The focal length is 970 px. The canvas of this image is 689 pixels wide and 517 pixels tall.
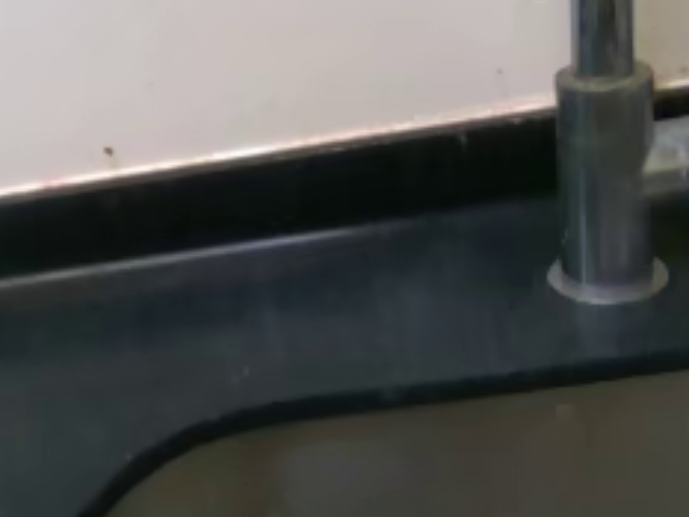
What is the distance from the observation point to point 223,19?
18.62 inches

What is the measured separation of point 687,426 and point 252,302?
0.192 metres

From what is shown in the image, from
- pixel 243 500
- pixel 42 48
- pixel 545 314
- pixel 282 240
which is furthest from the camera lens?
pixel 282 240

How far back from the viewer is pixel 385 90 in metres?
0.495

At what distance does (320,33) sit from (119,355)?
18.6 centimetres

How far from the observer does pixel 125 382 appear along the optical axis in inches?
16.38

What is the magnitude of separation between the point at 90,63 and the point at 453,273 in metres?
0.207

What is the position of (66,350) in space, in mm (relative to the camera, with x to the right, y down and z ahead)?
(-131, 43, 443)

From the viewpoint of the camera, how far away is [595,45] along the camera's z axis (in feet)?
1.299

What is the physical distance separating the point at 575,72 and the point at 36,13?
0.838 ft

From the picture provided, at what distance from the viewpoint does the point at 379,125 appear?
50.2 centimetres

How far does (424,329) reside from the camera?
424mm

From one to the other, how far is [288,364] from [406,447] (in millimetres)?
60

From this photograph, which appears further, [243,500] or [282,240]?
[282,240]

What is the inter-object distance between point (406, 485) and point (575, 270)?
12.0 cm

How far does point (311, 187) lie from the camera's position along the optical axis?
1.637 feet

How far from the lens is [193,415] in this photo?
0.390 metres

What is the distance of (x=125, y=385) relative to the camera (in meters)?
0.414

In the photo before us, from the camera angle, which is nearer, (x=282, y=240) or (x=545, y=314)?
(x=545, y=314)

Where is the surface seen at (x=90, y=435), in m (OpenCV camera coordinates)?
(-0.104, 0.072, 0.386)

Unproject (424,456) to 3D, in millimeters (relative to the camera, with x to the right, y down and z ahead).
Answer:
(31, 80, 399)

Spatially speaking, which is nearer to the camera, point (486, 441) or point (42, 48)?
point (486, 441)

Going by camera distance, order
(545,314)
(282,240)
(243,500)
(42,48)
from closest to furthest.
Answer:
(243,500)
(545,314)
(42,48)
(282,240)
